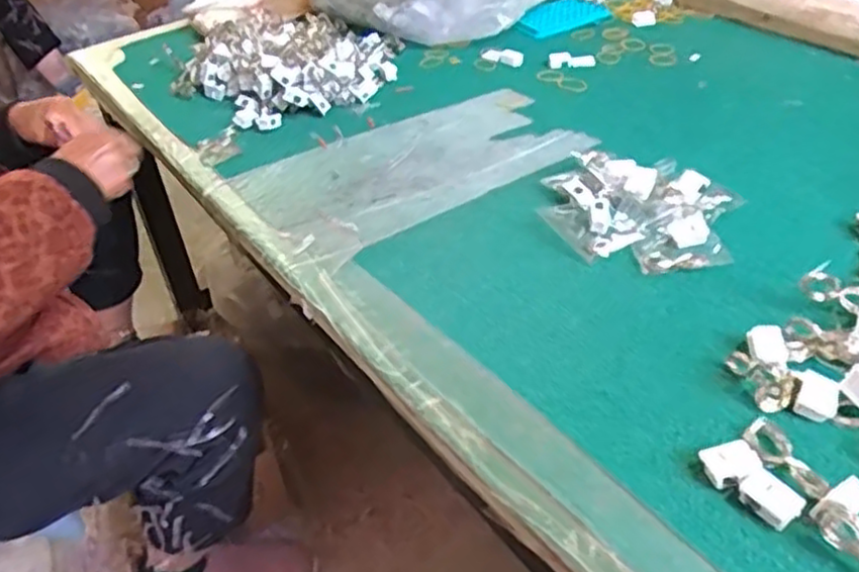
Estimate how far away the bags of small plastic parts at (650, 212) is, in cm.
61.7
